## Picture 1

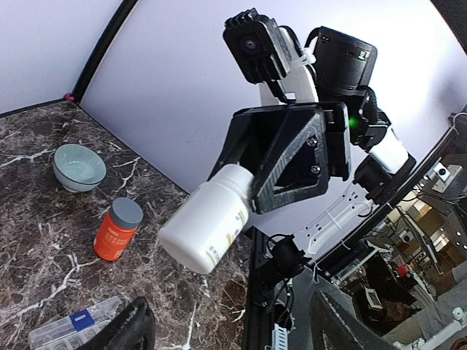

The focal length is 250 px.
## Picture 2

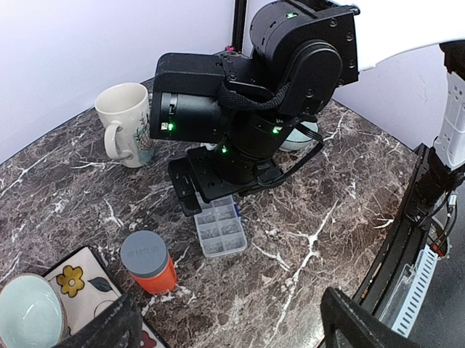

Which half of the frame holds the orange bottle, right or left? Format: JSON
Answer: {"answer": "left"}
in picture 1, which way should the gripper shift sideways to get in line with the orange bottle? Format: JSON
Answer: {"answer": "left"}
